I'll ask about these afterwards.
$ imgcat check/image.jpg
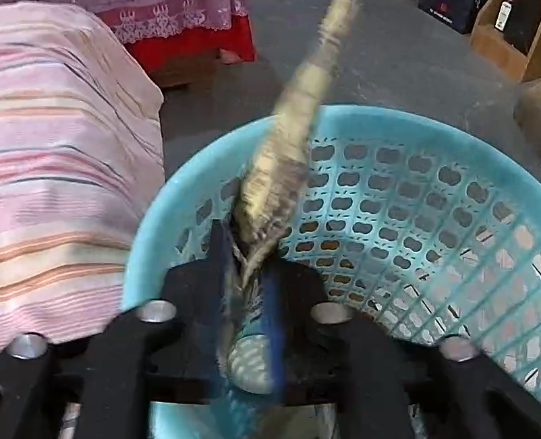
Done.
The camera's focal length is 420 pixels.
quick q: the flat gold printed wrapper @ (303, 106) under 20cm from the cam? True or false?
True.

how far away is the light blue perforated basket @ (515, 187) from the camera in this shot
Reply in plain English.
The depth of the light blue perforated basket @ (515, 187) is 23.6cm.

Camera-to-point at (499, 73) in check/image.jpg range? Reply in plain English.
The point at (499, 73) in check/image.jpg appears at a camera distance of 131.4cm.

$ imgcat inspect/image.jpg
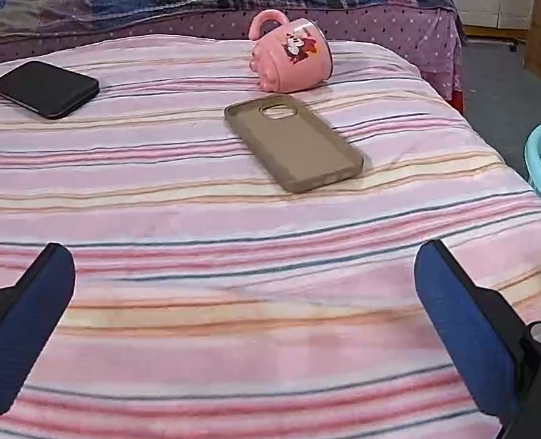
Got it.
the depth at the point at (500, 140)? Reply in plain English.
The distance between the lens and the point at (500, 140) is 133.8cm.

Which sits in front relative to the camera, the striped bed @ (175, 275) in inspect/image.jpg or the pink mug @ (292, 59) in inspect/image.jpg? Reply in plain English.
When the striped bed @ (175, 275) in inspect/image.jpg and the pink mug @ (292, 59) in inspect/image.jpg are compared by distance to the camera, the closer is the striped bed.

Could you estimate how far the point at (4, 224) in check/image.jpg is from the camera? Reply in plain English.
The point at (4, 224) in check/image.jpg is at a depth of 17.9cm.

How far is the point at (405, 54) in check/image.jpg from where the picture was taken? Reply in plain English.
Along the camera's viewing axis, the point at (405, 54) in check/image.jpg is 131.4cm out.

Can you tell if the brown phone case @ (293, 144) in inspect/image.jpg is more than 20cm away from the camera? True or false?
True.

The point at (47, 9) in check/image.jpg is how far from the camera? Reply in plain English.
The point at (47, 9) in check/image.jpg has a depth from the camera of 32.5cm.

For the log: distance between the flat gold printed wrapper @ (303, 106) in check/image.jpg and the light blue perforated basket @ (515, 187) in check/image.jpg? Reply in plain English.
In the real scene, the flat gold printed wrapper @ (303, 106) in check/image.jpg and the light blue perforated basket @ (515, 187) in check/image.jpg are separated by 20.2cm, point to point.

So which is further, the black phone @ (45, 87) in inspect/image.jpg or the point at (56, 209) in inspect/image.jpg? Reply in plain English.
Of the black phone @ (45, 87) in inspect/image.jpg and the point at (56, 209) in inspect/image.jpg, the camera is farther from the black phone @ (45, 87) in inspect/image.jpg.

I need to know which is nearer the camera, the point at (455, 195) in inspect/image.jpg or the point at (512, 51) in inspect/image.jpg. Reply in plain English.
Comparing how far the point at (455, 195) in inspect/image.jpg and the point at (512, 51) in inspect/image.jpg are from the camera, the nearer is the point at (455, 195) in inspect/image.jpg.

